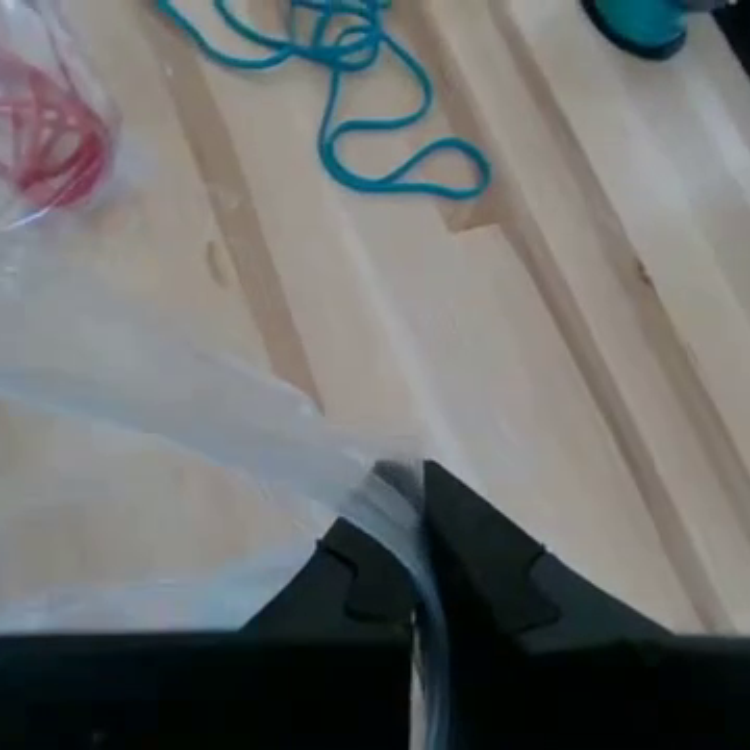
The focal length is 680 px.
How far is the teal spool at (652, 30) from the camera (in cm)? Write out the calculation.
Real size ≈ 4.4 cm
Edges: (601, 30), (684, 30)
Size in the image = 684 - 601 = 83 px
Distance = focal length · real size / size in the image = 680 · 4.4 / 83 = 36.0 cm
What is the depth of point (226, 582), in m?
0.20
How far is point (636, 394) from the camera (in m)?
0.27
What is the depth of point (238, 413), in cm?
21.3
